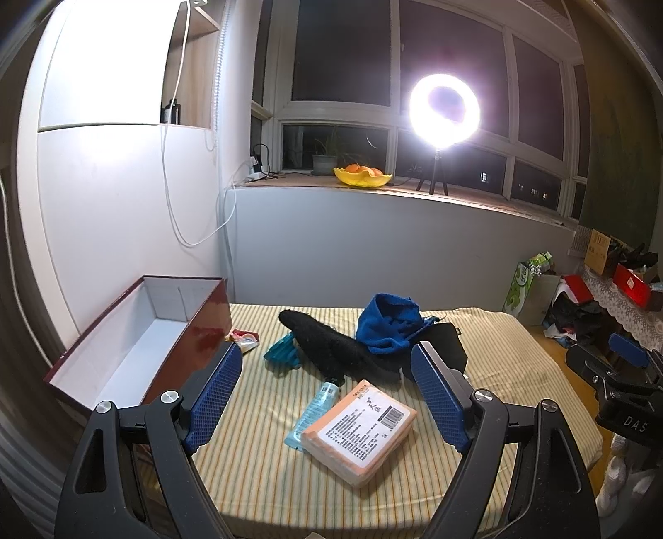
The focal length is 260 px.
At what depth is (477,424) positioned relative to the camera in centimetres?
6.2

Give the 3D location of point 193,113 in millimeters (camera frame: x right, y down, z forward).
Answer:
(-428, -521, 612)

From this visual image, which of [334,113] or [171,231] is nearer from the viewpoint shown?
[171,231]

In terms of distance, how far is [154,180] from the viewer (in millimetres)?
416

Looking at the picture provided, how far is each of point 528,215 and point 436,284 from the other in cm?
53.5

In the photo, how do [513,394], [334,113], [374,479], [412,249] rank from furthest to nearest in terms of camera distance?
1. [334,113]
2. [412,249]
3. [513,394]
4. [374,479]

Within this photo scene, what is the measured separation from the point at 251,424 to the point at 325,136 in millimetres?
1462

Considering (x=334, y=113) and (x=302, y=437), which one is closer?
(x=302, y=437)

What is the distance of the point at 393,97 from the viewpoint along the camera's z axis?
1200 mm

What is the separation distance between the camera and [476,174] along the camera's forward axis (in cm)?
139.6

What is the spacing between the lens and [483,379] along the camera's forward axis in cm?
33.7

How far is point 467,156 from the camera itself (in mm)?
1350

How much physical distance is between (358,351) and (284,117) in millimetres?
1402

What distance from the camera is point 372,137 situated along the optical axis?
1336mm

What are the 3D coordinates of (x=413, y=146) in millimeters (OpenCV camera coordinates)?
(521, -781, 1339)

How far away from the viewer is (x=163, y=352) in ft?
1.234

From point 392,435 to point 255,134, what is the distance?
1.435 meters
